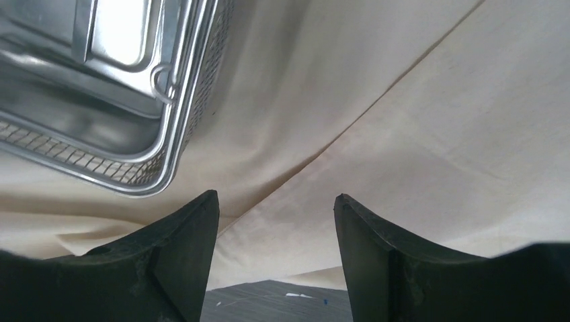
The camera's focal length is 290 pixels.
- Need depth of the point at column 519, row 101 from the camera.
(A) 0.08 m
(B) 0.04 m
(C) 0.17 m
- C
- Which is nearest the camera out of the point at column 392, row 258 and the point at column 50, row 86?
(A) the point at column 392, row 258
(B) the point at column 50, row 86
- A
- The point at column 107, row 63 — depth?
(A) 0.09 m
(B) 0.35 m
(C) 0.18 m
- C
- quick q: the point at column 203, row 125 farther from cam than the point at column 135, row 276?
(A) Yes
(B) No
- A
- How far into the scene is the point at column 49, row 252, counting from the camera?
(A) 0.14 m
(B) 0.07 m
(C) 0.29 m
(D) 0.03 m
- C
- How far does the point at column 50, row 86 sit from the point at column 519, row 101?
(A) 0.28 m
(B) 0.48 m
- A
